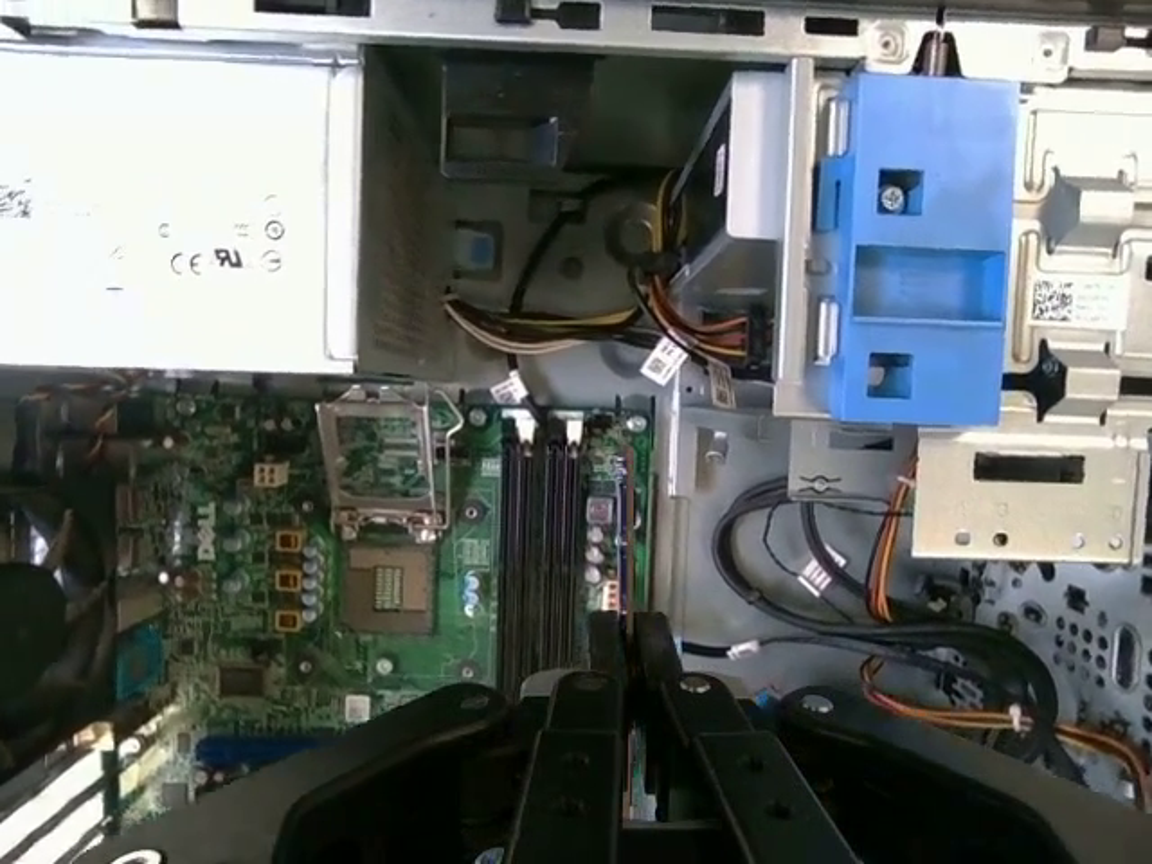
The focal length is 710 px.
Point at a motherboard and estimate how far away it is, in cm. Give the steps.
Position in the image: (373, 548)
Edges: (164, 607), (641, 607)
Size in the image = 641 − 164 = 477 px
True size ≈ 22.1 cm
Distance = focal length × true size ÷ size in the image = 710 × 22.1 ÷ 477 = 32.9 cm
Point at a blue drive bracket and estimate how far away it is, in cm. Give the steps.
Position in the image: (913, 202)
Edges: (901, 422), (922, 77)
Size in the image = √((922 − 901)² + (422 − 77)²) = 346 px
True size ≈ 8.2 cm
Distance = focal length × true size ÷ size in the image = 710 × 8.2 ÷ 346 = 16.8 cm
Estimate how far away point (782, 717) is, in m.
0.108
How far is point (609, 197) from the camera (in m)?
0.327
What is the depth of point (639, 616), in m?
0.166
